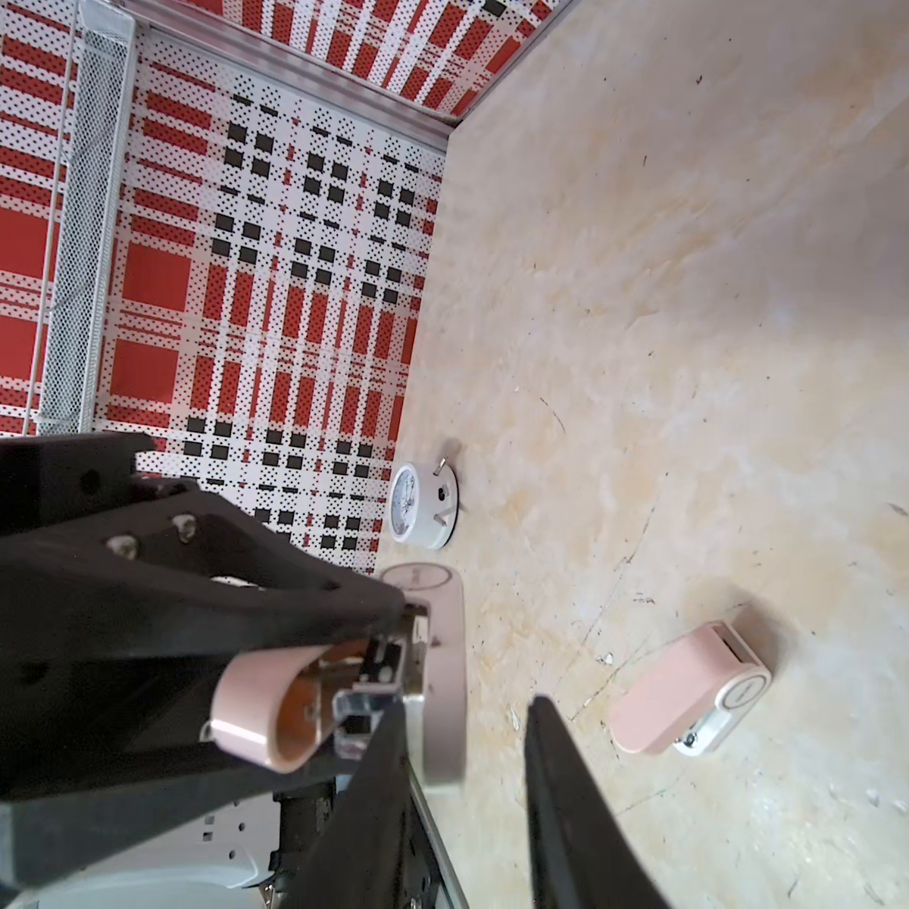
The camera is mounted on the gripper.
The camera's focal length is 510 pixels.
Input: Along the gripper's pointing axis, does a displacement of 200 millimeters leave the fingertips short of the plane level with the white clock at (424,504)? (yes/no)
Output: Yes.
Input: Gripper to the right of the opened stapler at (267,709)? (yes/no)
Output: Yes.
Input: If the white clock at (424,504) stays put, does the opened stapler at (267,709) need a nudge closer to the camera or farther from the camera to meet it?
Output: farther
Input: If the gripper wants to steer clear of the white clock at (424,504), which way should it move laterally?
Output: right
